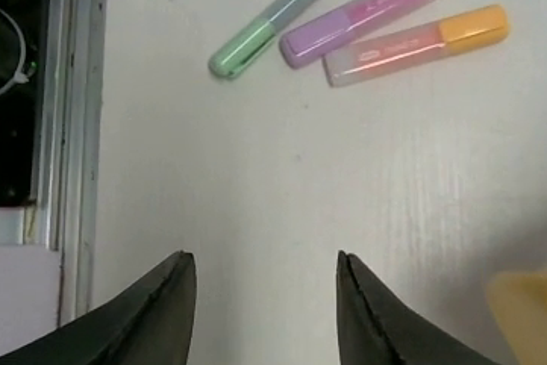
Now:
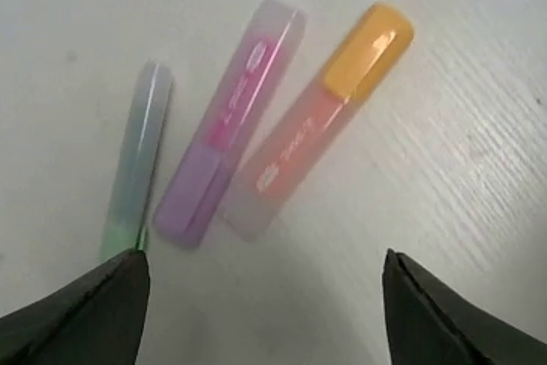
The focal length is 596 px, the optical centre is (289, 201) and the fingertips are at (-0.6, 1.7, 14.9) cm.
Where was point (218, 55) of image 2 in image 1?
out of view
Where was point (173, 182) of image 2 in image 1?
[312, 22]
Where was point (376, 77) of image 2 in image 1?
[469, 44]
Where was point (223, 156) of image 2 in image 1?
[351, 27]
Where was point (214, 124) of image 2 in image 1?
[359, 6]
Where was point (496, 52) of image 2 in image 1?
[545, 80]
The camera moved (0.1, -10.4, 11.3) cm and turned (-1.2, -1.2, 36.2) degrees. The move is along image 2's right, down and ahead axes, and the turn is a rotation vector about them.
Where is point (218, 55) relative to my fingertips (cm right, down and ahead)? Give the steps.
Same point in image 1: out of view, so can't triangulate
Estimated depth ≈ 27.8 cm
Right of the camera = (x - centre x) * depth / focal length = (218 - 289) * 27.8 / 596 = -3.3 cm
Down from the camera = (y - centre y) * depth / focal length = (55 - 201) * 27.8 / 596 = -6.8 cm
Offset = (right, down, depth) - fingertips = (-3.3, -6.8, 27.8) - (-0.6, 1.7, 14.9) = (-2.7, -8.5, 12.9) cm
Would closing now pinch that exact spot? no
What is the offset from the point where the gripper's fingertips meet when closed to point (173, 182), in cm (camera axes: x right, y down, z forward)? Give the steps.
Same point in image 1: (312, 22)
Lens distortion: small
Without the rotation = (312, 22) rotated by (1.2, 1.2, -36.2) degrees = (209, 27)
Disparity in y = 27 - 182 = -155 px
Pixels from centre = 27 - 201 = -174 px
Depth = (focal length * move down - pixels from centre * move ahead) / disparity = (596 * (-10.4) - (-174) * 11.3) / (-155) = (-6198.4 - (-1966.2)) / (-155) = -4232.2 / (-155) = 27.3 cm
Right of the camera = (x - centre x) * depth / focal length = (173 - 289) * 27.3 / 596 = -5.3 cm
Down from the camera = (y - centre y) * depth / focal length = (182 - 201) * 27.3 / 596 = -0.9 cm
Offset = (right, down, depth) - fingertips = (-5.3, -0.9, 27.3) - (-0.6, 1.7, 14.9) = (-4.7, -2.6, 12.4) cm
Would closing now pinch that exact spot? no
